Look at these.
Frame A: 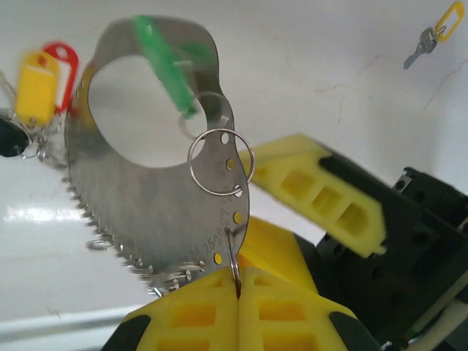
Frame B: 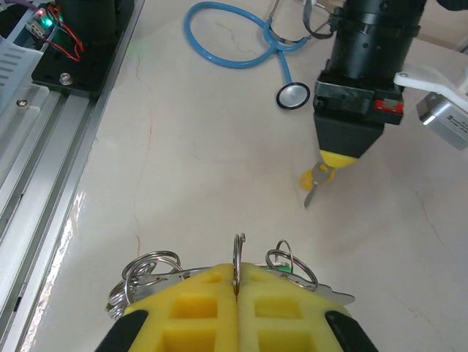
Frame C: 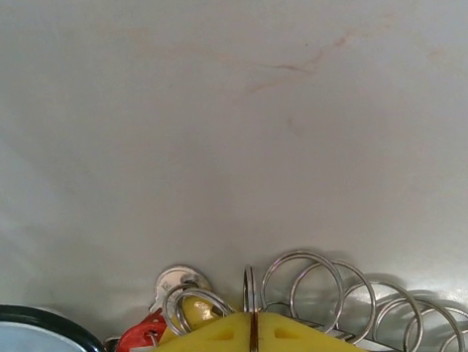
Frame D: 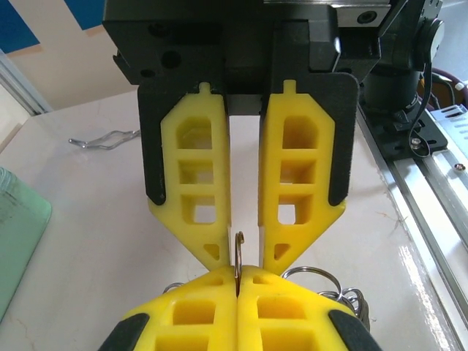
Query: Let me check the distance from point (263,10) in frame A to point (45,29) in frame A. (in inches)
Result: 6.4 inches.
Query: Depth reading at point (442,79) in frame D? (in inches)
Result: 15.5 inches.
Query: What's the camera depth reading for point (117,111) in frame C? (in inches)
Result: 4.3 inches.
